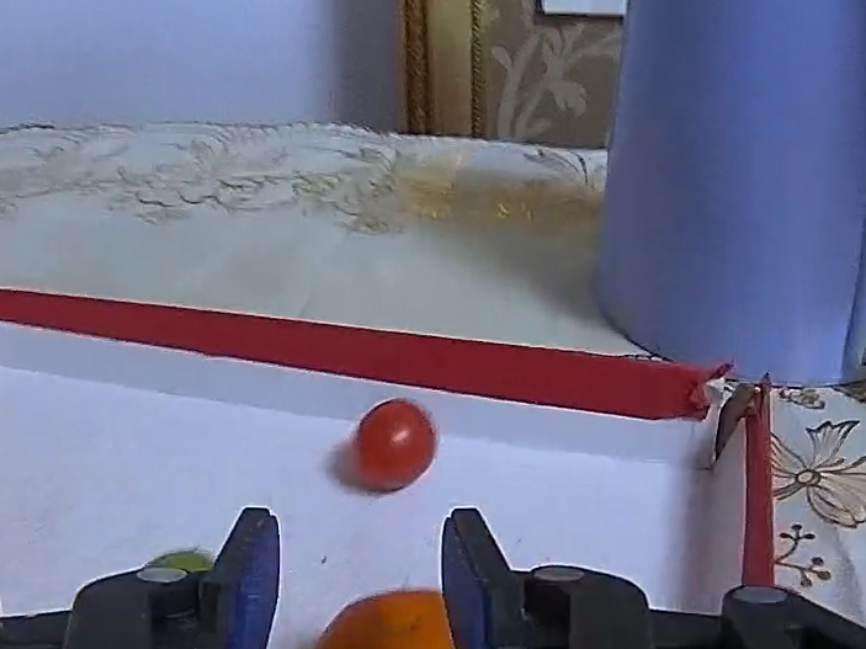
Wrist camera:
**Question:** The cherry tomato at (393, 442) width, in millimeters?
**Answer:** Approximately 26mm

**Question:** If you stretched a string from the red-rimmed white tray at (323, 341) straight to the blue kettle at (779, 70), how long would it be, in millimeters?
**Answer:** Approximately 188mm

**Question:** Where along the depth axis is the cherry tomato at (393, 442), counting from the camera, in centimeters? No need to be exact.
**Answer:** Approximately 28cm

